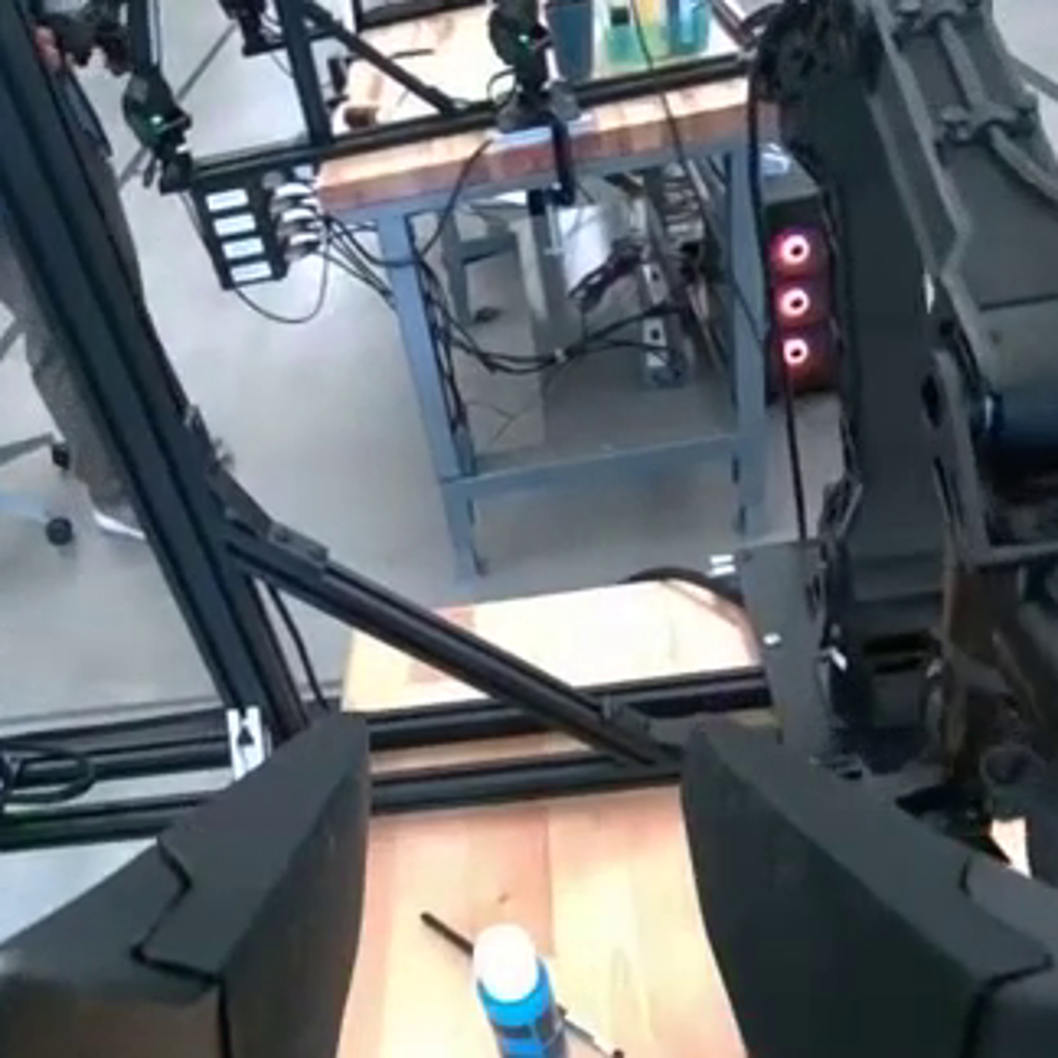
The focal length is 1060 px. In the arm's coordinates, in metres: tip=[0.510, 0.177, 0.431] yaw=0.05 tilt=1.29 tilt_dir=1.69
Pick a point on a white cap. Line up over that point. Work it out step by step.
White cap: pixel (504, 951)
Going straight down, the gripper lands: below the image
Gap right in the image ~ -0.062 m
Gap up in the image ~ 0.205 m
Image right, in the arm's axes = (cos(yaw), sin(yaw)) = (cos(0.05), sin(0.05)) = (0.999, 0.050)
Image up, in the arm's axes = (-sin(yaw), cos(yaw)) = (-0.050, 0.999)
Move = gap right * image right + gap up * image up = -0.062 * (0.999, 0.050) + 0.205 * (-0.050, 0.999) = (-0.072, 0.202) m
Target = tip + move = (0.510, 0.177) + (-0.072, 0.202) = (0.438, 0.379) m
Distance to move = sqrt((-0.072)**2 + 0.202**2) = 0.214 m
Lined up already (within 0.02 m)? 0.214 >= 0.02, so no
